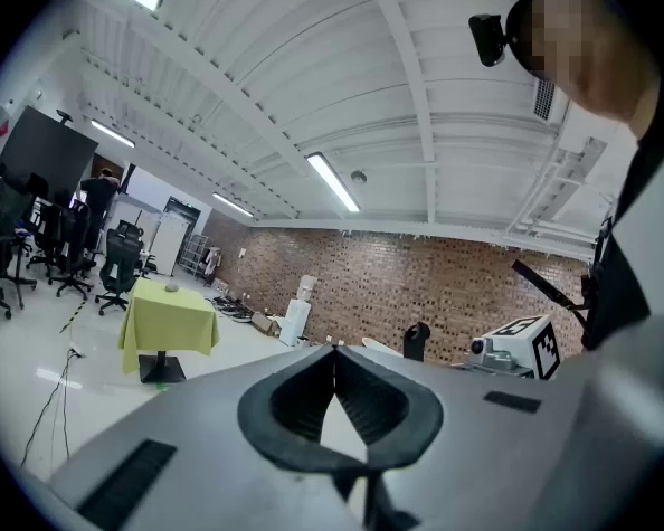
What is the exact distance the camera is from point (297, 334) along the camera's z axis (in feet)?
9.848

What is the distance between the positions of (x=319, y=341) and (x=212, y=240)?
7.014 meters

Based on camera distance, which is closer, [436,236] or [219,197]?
[436,236]

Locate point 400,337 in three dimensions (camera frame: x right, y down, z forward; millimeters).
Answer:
(1030, 1074, 2321)

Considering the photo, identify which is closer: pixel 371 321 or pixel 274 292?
pixel 371 321

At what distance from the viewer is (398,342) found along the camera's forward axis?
2312mm

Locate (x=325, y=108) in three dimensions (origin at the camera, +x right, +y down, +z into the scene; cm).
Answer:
(-6.4, -166.2, 141.5)

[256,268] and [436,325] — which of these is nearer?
[436,325]

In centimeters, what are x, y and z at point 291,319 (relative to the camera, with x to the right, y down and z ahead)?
(-75.5, 99.5, 300.0)

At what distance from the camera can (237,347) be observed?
7.020 feet

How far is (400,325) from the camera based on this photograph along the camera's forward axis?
236.9 centimetres

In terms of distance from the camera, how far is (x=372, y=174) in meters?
2.244

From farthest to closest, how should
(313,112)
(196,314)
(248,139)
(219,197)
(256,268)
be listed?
(256,268) → (219,197) → (248,139) → (313,112) → (196,314)

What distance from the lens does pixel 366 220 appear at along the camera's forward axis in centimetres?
316.7

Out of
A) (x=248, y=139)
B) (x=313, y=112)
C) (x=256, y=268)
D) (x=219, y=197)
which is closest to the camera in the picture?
(x=313, y=112)

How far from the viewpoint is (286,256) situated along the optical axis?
399.7 centimetres

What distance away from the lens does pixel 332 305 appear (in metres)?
3.026

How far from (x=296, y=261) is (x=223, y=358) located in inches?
97.52

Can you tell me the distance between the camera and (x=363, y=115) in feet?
4.563

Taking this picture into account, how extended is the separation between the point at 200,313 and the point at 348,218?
3037mm

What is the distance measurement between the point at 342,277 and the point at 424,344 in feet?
6.176

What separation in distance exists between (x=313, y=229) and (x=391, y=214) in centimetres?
175.3

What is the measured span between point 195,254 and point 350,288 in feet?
25.133
